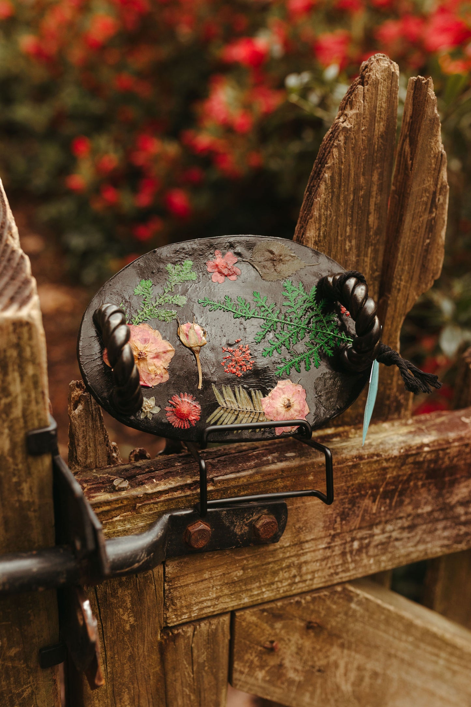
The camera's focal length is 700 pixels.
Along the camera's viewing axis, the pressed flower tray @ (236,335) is 546 mm out.
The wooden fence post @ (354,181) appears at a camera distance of 591 mm.
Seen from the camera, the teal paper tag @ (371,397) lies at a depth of 552 mm.
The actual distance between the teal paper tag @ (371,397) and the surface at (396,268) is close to 141 mm.
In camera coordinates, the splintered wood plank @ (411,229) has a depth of 620 mm.
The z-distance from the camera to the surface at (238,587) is 595 mm.
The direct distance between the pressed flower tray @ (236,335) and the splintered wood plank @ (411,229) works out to 197 mm.
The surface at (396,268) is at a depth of 629 mm.
